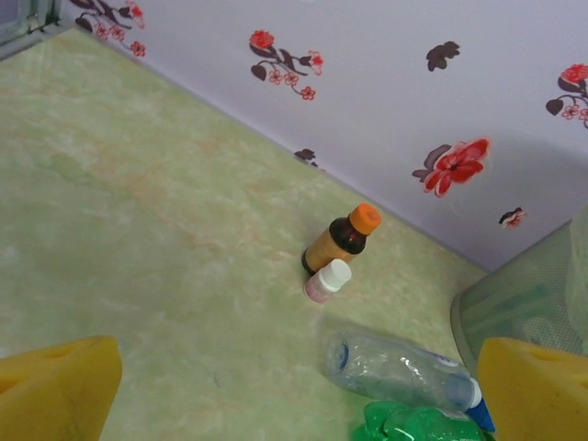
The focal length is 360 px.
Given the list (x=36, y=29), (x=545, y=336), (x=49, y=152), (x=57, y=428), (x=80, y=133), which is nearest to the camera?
(x=57, y=428)

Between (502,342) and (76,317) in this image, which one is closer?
(502,342)

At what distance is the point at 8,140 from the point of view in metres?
0.311

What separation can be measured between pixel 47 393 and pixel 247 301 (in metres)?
0.280

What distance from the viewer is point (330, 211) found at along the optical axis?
0.505 m

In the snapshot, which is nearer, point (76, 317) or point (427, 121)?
point (76, 317)

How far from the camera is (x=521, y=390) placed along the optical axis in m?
0.076

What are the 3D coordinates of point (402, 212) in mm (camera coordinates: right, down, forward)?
(190, -13, 629)

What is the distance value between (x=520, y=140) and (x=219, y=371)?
51.5cm

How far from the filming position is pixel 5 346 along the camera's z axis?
0.226m

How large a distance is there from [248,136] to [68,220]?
0.896 ft

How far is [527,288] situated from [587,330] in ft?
0.259

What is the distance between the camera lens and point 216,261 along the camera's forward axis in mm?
352

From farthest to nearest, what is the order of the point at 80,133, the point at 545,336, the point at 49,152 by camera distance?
the point at 545,336 > the point at 80,133 > the point at 49,152

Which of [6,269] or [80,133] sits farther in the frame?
[80,133]

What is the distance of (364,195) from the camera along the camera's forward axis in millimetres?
616

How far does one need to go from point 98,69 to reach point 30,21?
0.388ft

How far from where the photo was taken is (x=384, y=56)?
1.543 feet

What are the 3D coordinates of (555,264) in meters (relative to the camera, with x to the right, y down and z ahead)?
(0.293, 0.049, 0.401)

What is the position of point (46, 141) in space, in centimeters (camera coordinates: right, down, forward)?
(-22.8, -7.2, 33.0)

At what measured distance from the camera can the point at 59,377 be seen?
0.070 metres

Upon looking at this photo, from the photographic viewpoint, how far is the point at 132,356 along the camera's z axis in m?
0.261

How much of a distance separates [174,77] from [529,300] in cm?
54.8
